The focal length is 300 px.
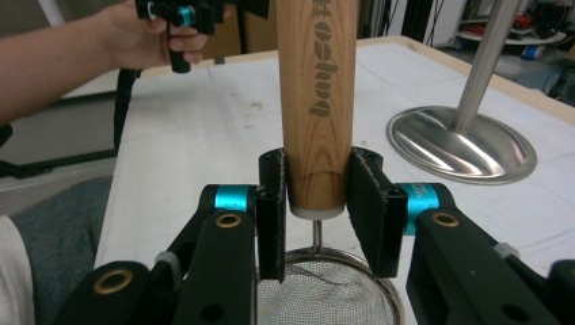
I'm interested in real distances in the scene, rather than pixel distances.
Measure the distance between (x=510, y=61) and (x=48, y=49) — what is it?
10.287ft

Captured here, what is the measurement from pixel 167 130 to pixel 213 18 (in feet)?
0.521

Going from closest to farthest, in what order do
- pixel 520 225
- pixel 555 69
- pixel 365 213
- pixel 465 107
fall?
1. pixel 365 213
2. pixel 520 225
3. pixel 465 107
4. pixel 555 69

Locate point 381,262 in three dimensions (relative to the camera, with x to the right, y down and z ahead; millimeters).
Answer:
(24, 26, 75)

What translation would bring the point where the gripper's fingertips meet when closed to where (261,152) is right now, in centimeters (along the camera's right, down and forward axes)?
(-3.7, -1.7, 20.3)

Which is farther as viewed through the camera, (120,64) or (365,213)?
(120,64)

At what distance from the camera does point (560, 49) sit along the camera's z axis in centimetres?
264.8

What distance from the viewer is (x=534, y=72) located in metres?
2.282

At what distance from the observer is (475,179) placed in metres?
0.268

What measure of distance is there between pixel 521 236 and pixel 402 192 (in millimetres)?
217

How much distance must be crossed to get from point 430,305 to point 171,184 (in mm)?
257

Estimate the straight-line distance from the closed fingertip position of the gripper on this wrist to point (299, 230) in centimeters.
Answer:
12.8

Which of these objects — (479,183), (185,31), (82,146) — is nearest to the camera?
(479,183)

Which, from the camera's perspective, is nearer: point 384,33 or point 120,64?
point 120,64

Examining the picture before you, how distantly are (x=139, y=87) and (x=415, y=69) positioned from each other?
45.1 cm

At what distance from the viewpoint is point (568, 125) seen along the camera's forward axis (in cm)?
34.2

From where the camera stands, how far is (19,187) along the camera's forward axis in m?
1.339

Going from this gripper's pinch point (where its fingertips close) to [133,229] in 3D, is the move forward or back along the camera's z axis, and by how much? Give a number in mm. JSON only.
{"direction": "forward", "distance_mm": 124}

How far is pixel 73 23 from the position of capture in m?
0.331

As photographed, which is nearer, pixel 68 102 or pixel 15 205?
pixel 15 205

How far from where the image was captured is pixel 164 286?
0.194 feet

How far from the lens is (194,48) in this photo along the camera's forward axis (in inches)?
13.65

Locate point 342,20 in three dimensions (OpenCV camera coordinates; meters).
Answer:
(0.015, -0.039, 0.081)

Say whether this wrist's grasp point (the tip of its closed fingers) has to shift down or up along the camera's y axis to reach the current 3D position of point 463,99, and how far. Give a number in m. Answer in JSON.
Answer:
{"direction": "up", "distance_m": 0.070}

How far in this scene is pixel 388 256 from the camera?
75 mm

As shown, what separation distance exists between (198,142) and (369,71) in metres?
0.315

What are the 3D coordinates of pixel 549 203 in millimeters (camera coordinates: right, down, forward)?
(222, 35, 247)
